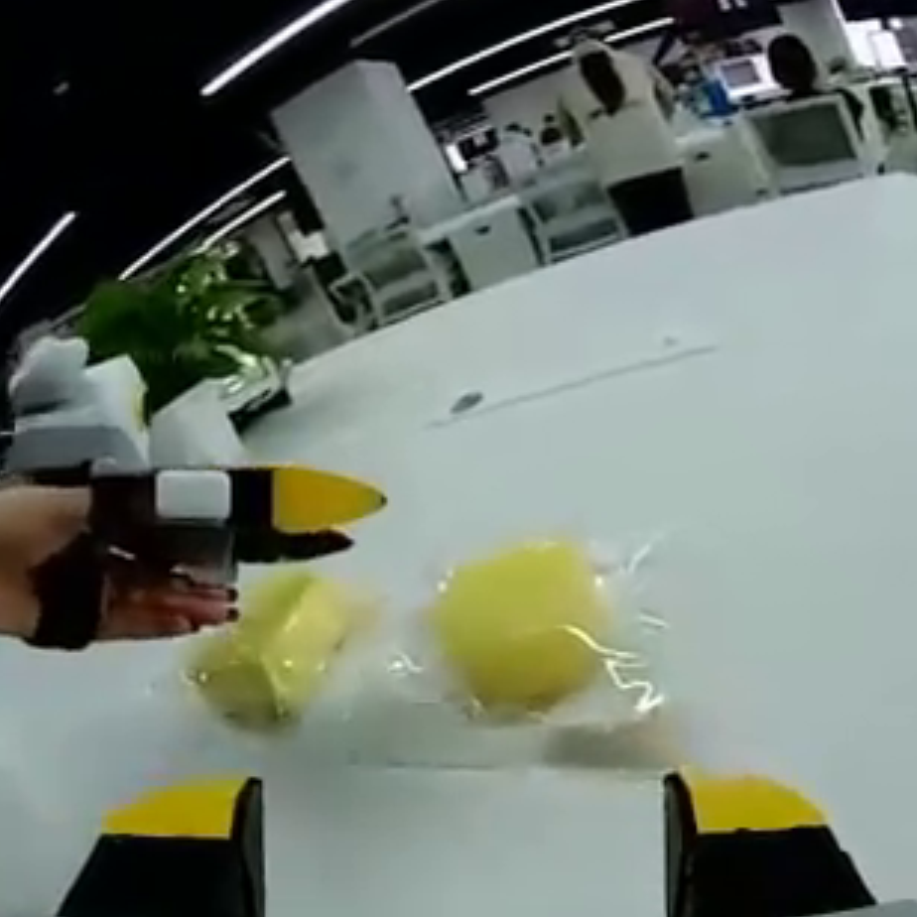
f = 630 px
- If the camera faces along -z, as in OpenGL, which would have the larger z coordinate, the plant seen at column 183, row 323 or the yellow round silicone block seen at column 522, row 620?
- The yellow round silicone block.
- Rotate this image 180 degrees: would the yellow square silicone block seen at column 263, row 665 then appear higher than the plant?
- Yes.
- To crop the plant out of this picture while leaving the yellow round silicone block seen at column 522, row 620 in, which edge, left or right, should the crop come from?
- Left.
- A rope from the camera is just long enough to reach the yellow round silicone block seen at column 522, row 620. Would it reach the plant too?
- No.
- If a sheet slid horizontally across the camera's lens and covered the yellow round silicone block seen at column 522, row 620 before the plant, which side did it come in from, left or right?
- Right.
